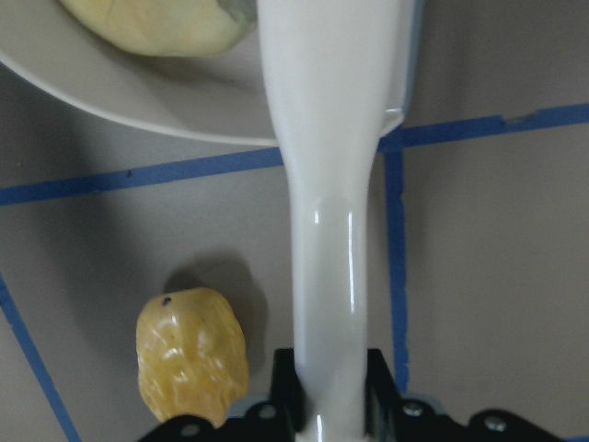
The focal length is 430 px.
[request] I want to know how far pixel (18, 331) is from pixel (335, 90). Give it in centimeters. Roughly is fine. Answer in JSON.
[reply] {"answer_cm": 27}
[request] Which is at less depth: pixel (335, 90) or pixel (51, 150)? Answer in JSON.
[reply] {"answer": "pixel (335, 90)"}
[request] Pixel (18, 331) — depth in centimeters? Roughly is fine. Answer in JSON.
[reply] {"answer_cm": 27}
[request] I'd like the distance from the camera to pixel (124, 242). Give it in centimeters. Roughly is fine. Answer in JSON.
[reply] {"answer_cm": 24}
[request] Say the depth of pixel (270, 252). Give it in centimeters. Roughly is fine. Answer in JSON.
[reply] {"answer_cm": 25}
